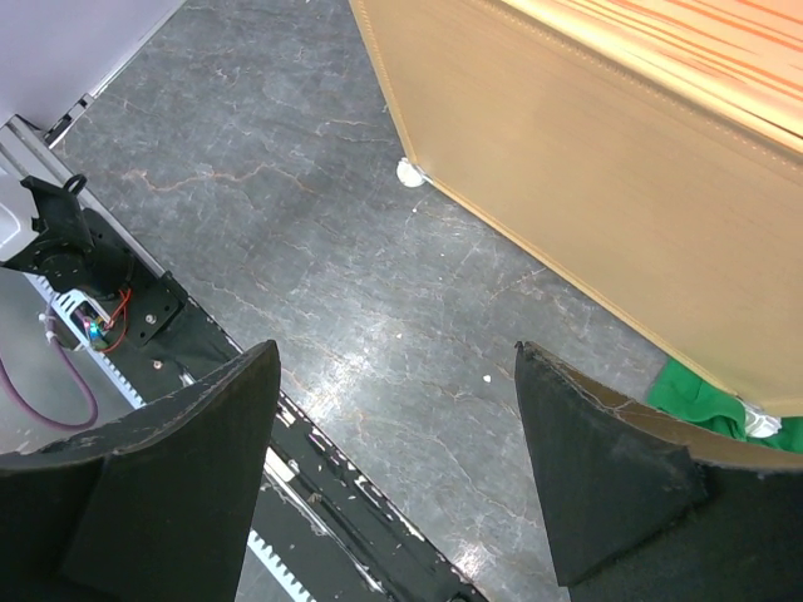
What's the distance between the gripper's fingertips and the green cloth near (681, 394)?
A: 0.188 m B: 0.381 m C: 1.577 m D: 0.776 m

B: 0.381 m

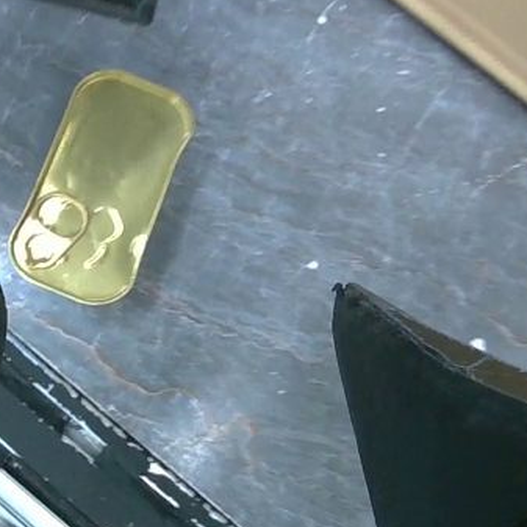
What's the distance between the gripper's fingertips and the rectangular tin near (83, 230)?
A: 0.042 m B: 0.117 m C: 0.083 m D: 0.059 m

B: 0.117 m

